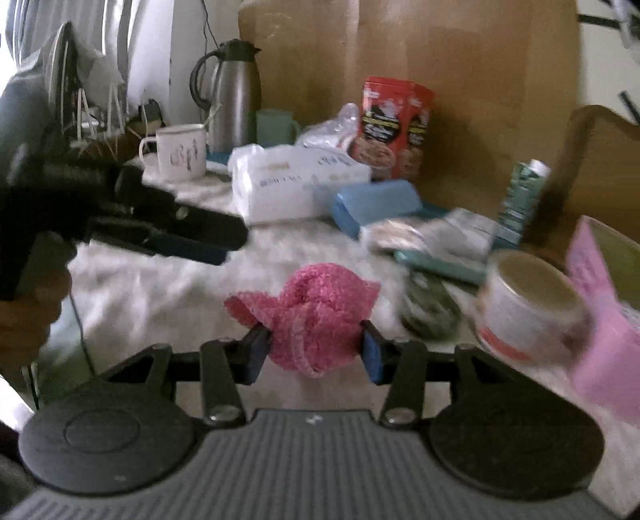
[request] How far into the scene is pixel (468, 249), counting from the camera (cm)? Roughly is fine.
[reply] Around 27cm.
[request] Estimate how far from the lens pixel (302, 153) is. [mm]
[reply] About 337mm from the camera.
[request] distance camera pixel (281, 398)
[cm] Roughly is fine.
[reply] Its depth is about 16cm.
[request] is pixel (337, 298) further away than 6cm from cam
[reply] yes
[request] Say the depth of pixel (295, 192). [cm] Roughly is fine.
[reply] It's about 32cm away.
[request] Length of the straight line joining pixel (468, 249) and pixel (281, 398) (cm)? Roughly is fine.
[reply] 23cm
